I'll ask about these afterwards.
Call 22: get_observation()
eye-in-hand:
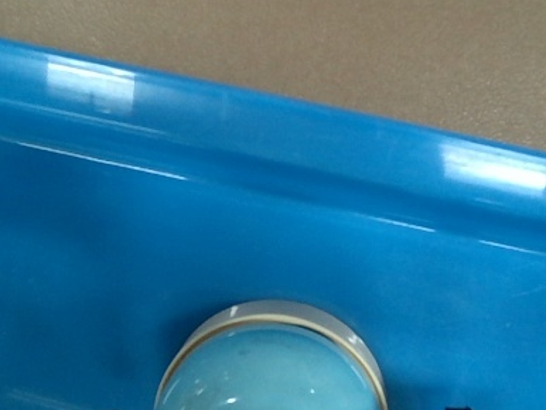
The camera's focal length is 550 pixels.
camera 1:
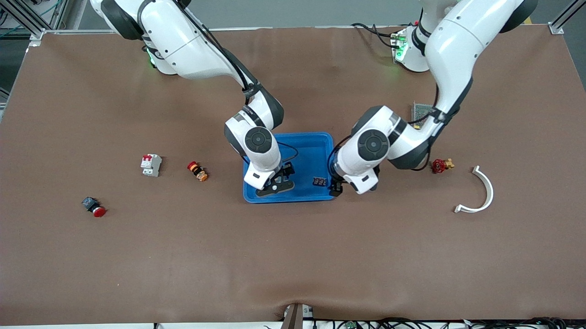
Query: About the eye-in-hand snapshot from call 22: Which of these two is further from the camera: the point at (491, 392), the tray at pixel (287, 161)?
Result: point at (491, 392)
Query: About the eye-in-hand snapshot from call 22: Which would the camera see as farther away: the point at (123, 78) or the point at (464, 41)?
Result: point at (464, 41)
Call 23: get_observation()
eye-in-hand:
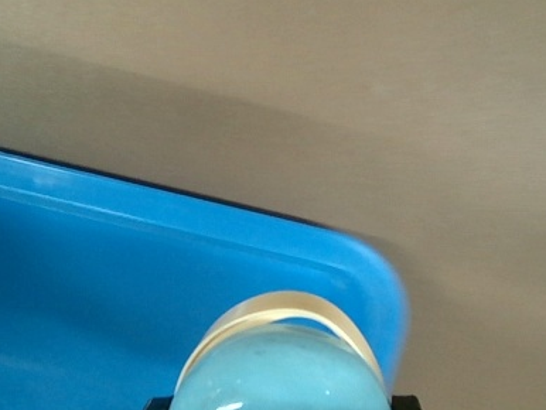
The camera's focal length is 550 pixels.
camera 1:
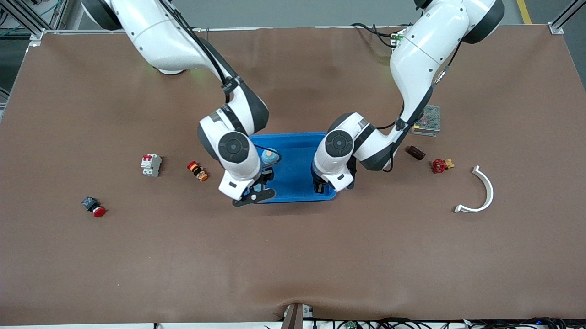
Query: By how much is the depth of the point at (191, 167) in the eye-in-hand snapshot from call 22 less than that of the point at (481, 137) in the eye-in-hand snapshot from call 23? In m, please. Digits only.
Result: 0.087
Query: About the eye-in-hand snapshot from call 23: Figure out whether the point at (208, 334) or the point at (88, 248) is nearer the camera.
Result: point at (208, 334)
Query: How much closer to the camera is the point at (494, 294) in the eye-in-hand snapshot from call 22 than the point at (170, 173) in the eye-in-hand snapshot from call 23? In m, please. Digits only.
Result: 0.105
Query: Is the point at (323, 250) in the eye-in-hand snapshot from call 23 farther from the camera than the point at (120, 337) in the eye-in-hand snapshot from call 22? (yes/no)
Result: Yes
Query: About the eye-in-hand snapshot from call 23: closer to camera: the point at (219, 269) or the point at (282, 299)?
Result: point at (282, 299)
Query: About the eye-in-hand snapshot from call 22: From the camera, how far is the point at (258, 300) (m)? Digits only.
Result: 0.155
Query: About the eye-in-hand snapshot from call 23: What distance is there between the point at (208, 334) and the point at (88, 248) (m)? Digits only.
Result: 0.125
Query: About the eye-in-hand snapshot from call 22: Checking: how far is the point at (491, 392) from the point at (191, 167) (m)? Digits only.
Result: 0.105
